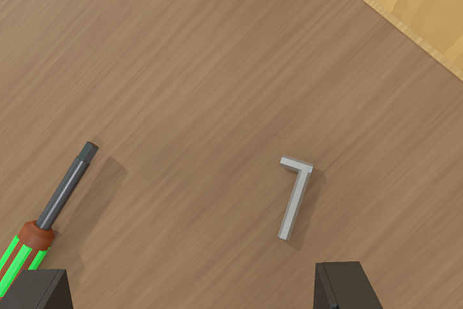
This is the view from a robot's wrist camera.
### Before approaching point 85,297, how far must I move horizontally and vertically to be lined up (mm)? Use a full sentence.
In its own frame, the gripper should go toward point 85,297 by 67 millimeters to the left and 82 millimeters down.

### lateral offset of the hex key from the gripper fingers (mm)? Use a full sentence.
The off-center distance of the hex key from the gripper centerline is 44 millimeters to the right.

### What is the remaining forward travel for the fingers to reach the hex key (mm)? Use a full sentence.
Along the gripper's pointing direction, the hex key lies ahead of the fingertips by 95 millimeters.

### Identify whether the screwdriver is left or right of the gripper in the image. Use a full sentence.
In this image, the screwdriver sits on the gripper's left.

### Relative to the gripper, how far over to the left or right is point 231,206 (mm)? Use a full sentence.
To be in line with point 231,206, the fingertips should slide 13 millimeters to the right.

